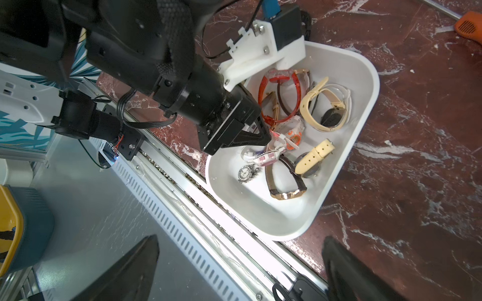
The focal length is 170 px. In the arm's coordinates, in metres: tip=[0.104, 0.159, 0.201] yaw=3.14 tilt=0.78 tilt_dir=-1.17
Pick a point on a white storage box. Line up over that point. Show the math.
White storage box: at (278, 220)
Going straight down, the gripper lands at: (281, 211)
Gap right in the picture ≈ -0.004 m
Gap up in the picture ≈ -0.012 m
Picture right, in the arm's axes = (cos(yaw), sin(yaw)) = (cos(3.14), sin(3.14)) = (-1.000, 0.002)
Picture up, in the arm's axes = (-sin(yaw), cos(yaw)) = (-0.002, -1.000)
Move = gap right × picture right + gap up × picture up = -0.004 × (-1.000, 0.002) + (-0.012) × (-0.002, -1.000) = (0.004, 0.012) m
Goal = tip + move = (0.104, 0.159) + (0.004, 0.012) = (0.108, 0.171) m
Length of the move = √(0.004² + 0.012²) = 0.013 m
Lined up already (within 0.02 m)? 0.013 < 0.02, so yes
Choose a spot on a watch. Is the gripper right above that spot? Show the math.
Watch: at (280, 196)
Going straight down, the gripper lands at: (281, 211)
Gap right in the picture ≈ 0.004 m
Gap up in the picture ≈ 0.022 m
Picture right, in the arm's axes = (cos(yaw), sin(yaw)) = (cos(3.14), sin(3.14)) = (-1.000, 0.002)
Picture up, in the arm's axes = (-sin(yaw), cos(yaw)) = (-0.002, -1.000)
Move = gap right × picture right + gap up × picture up = 0.004 × (-1.000, 0.002) + 0.022 × (-0.002, -1.000) = (-0.004, -0.022) m
Goal = tip + move = (0.104, 0.159) + (-0.004, -0.022) = (0.100, 0.137) m
Length of the move = √((-0.004)² + (-0.022)²) = 0.022 m
Lined up (within 0.02 m)? 0.022 ≥ 0.02, so no
